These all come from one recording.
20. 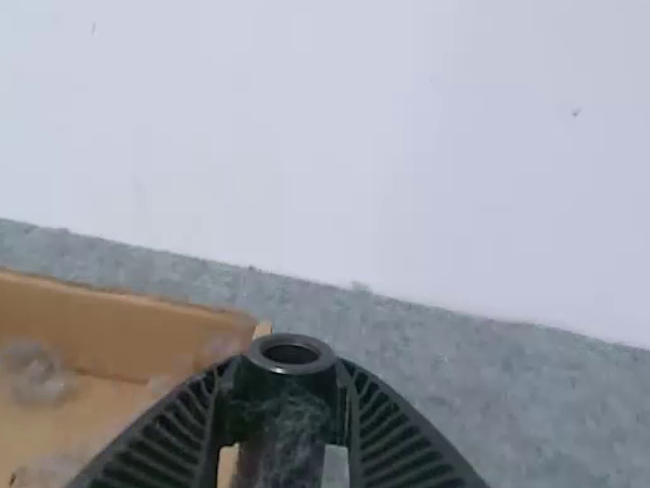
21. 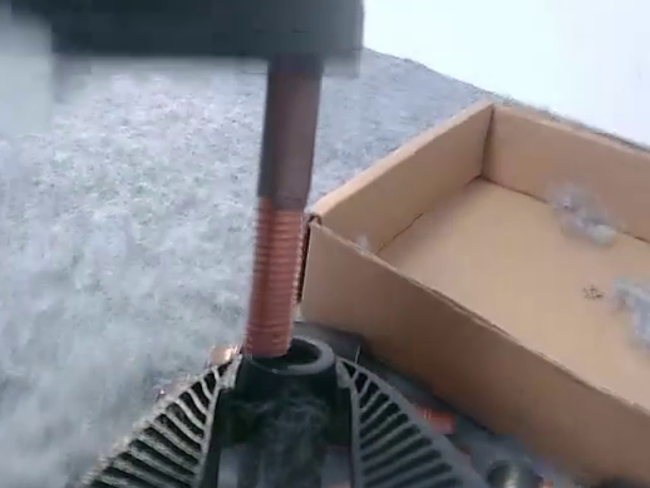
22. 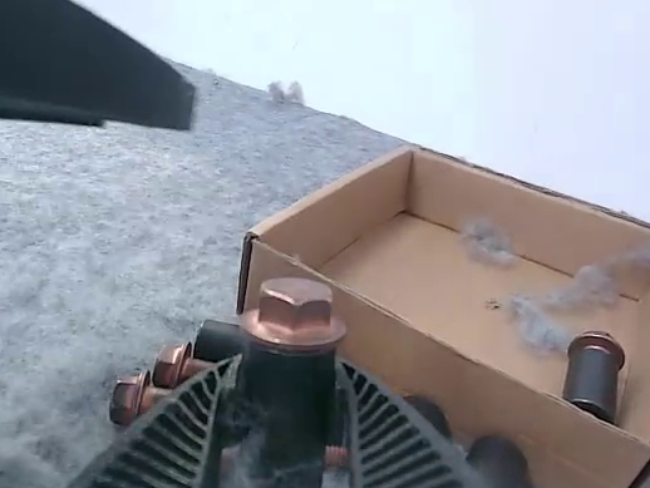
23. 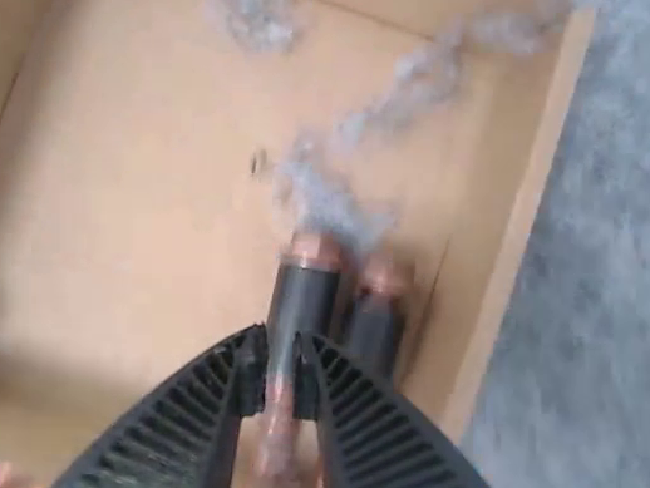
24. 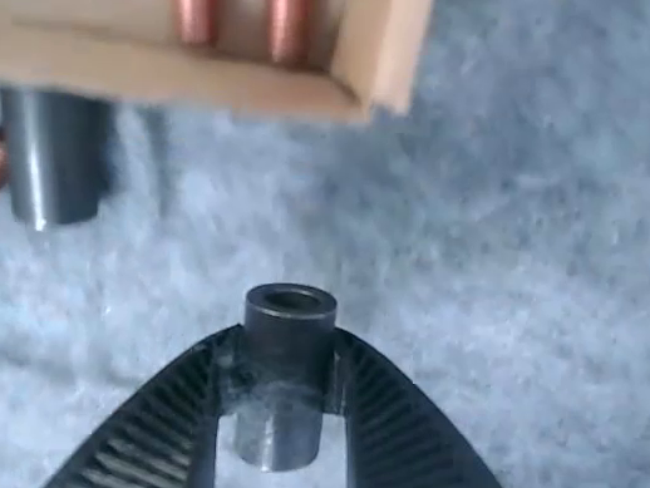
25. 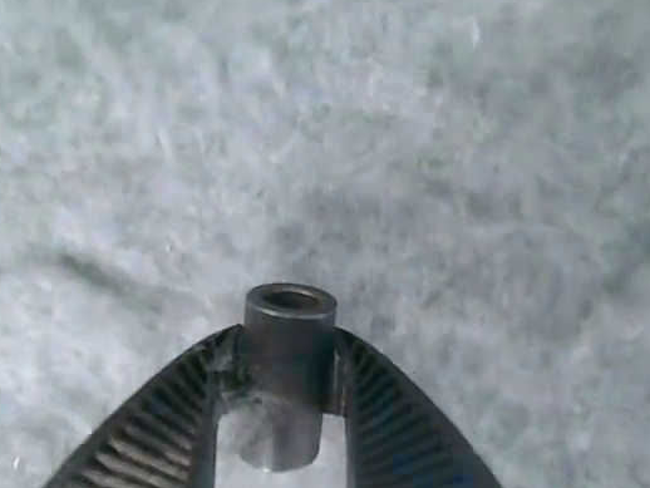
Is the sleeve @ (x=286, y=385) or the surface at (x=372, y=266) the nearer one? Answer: the sleeve @ (x=286, y=385)
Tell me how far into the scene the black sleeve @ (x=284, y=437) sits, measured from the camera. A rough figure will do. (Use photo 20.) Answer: 11 centimetres
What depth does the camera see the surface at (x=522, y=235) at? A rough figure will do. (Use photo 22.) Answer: 35 centimetres
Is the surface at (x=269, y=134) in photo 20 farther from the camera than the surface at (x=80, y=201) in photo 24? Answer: yes
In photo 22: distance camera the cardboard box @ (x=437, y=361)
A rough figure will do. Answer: 21 centimetres
